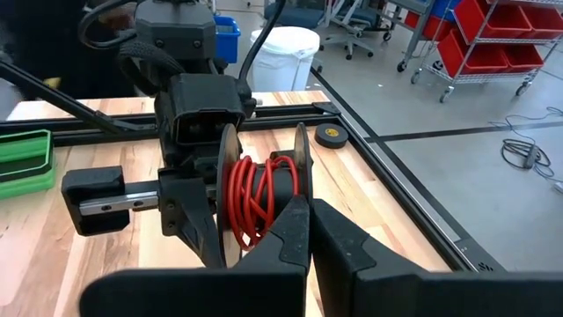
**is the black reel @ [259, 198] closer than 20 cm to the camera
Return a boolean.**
True

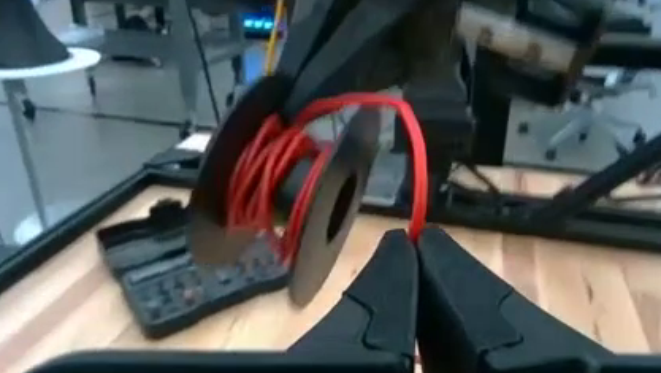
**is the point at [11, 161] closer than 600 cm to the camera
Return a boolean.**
True

